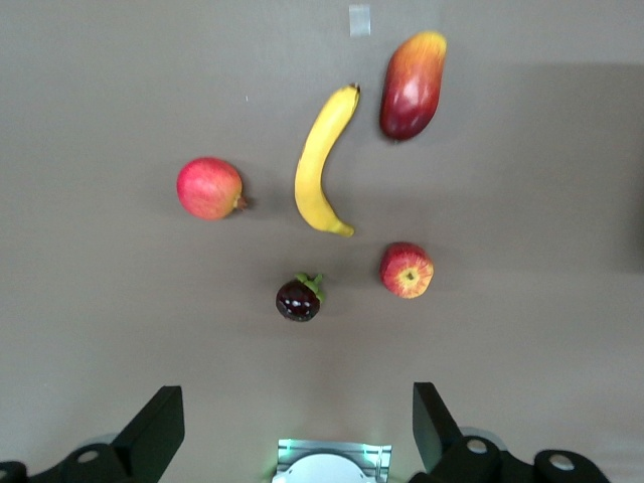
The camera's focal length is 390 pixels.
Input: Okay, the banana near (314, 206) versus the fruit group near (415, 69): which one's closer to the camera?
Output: fruit group
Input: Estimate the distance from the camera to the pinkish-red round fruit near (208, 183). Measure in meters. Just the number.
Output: 0.459
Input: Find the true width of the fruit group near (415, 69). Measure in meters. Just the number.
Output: 0.063
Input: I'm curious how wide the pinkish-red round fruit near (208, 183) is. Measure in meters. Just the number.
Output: 0.076
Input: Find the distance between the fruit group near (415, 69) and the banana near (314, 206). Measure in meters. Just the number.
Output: 0.194
